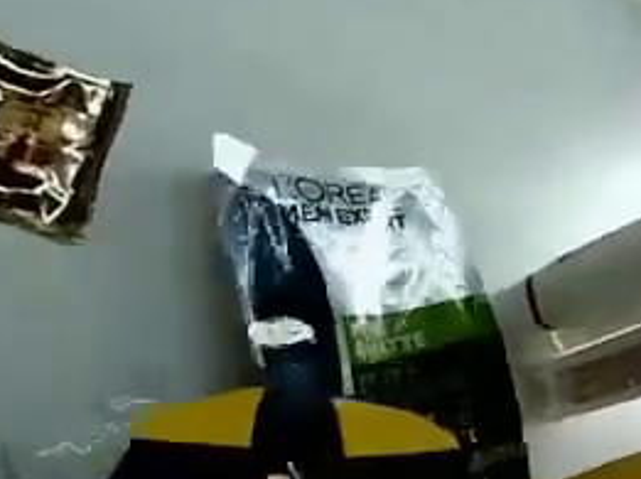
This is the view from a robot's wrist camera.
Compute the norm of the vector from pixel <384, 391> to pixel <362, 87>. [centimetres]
14.9 cm
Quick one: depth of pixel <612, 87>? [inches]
The depth is 18.2 in.
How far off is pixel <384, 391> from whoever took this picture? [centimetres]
The depth is 16.9 cm.
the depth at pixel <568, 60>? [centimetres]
Somewhere near 41.7 cm.
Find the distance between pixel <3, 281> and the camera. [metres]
The camera is 0.135 m from pixel <3, 281>.
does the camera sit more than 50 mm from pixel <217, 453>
yes
